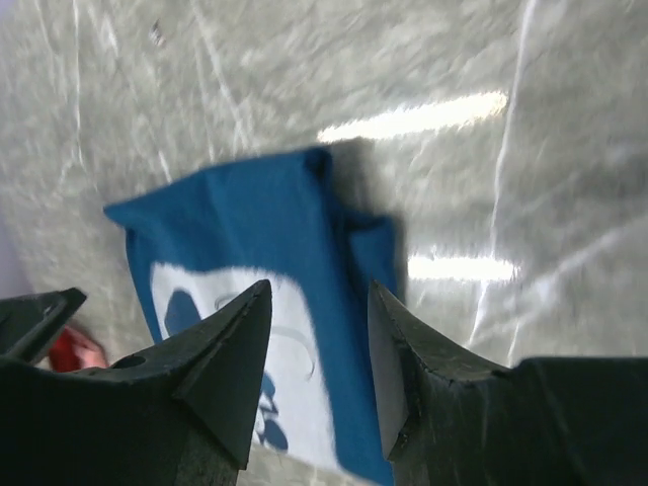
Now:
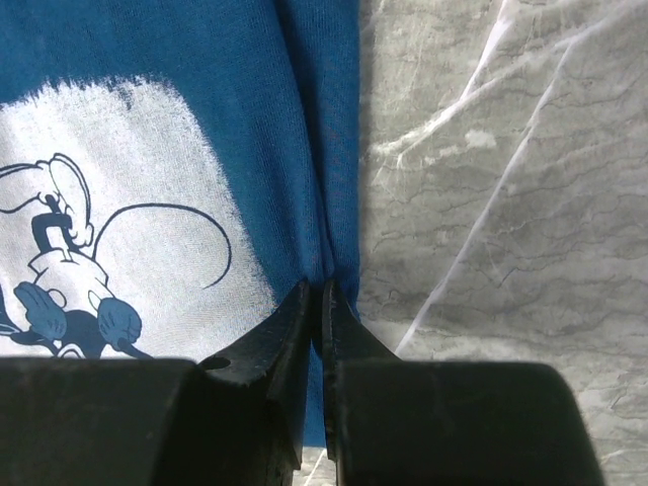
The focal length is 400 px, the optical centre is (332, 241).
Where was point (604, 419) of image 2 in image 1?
out of view
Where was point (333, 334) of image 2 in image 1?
on the gripper
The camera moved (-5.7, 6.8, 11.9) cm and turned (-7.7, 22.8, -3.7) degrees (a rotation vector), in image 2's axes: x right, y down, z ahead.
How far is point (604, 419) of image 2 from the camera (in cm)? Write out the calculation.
Match in image 1: out of view, so can't triangulate
Estimated depth ≈ 14.8 cm
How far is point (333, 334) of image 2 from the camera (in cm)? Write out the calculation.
Match in image 1: it moves with the camera, so can't triangulate
Estimated depth ≈ 9.3 cm
